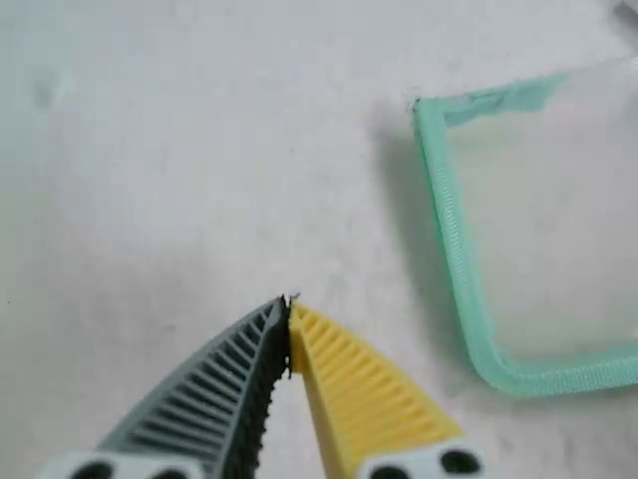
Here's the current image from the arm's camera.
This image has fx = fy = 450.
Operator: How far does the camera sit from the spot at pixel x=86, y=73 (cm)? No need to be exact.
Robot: 24 cm
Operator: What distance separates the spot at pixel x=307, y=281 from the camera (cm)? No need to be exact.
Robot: 20 cm
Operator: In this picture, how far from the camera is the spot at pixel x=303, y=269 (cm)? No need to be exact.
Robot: 20 cm
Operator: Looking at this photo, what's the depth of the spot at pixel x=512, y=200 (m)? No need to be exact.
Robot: 0.20 m
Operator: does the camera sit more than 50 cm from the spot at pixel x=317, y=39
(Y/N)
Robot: N
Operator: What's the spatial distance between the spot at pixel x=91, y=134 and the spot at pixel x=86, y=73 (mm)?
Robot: 36 mm
